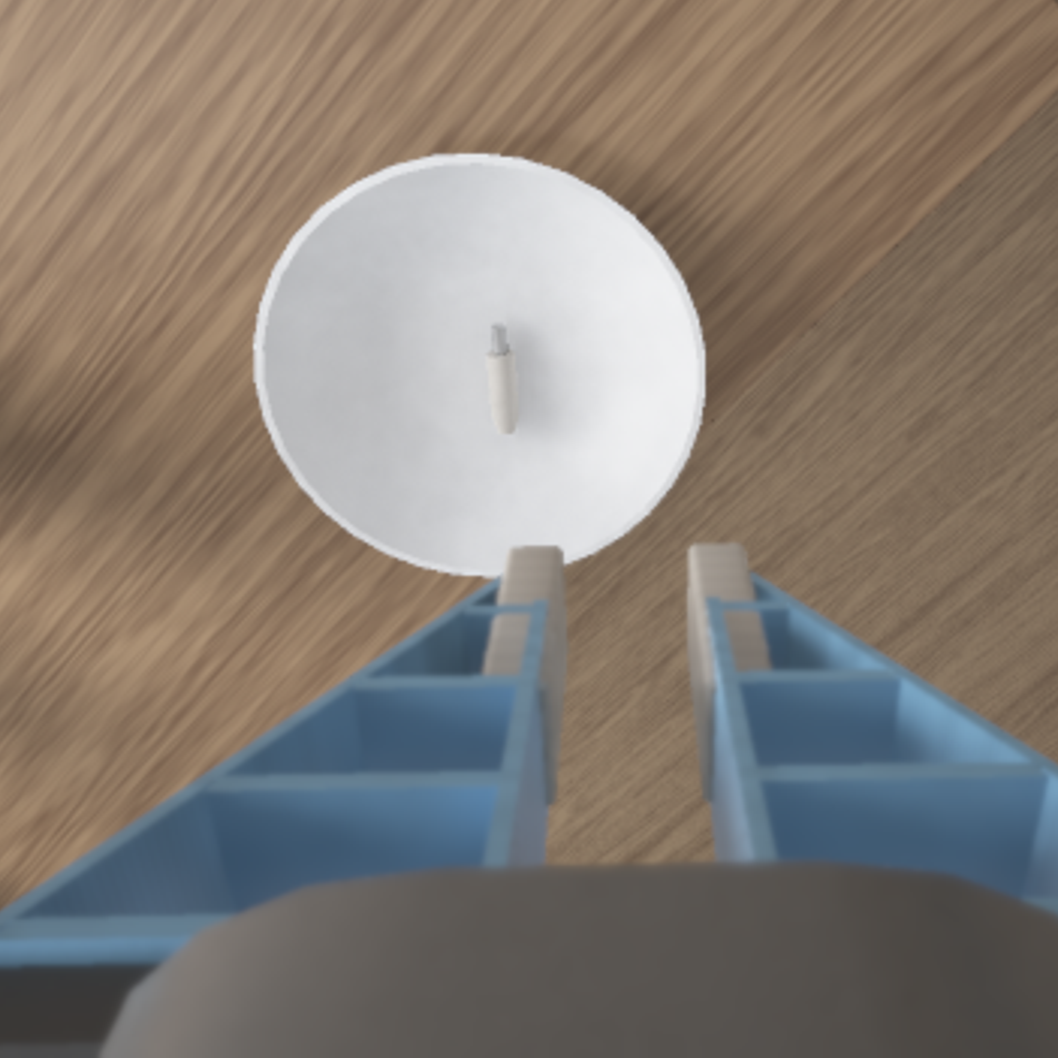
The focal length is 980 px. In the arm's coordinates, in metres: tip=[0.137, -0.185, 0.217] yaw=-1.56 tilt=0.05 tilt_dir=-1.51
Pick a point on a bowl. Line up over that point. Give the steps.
Bowl: pixel (417, 363)
Where the gripper would land: (588, 209)
Gap right in the picture ≈ -0.066 m
Gap up in the picture ≈ -0.060 m
Picture right, in the arm's axes = (cos(yaw), sin(yaw)) = (cos(-1.56), sin(-1.56)) = (0.011, -1.000)
Picture up, in the arm's axes = (-sin(yaw), cos(yaw)) = (1.000, 0.011)
Move = gap right × picture right + gap up × picture up = -0.066 × (0.011, -1.000) + (-0.060) × (1.000, 0.011) = (-0.061, 0.065) m
Target = tip + move = (0.137, -0.185) + (-0.061, 0.065) = (0.076, -0.120) m
Length of the move = √((-0.061)² + 0.065²) = 0.089 m
Already lined up (within 0.02 m)? 0.089 ≥ 0.02, so no
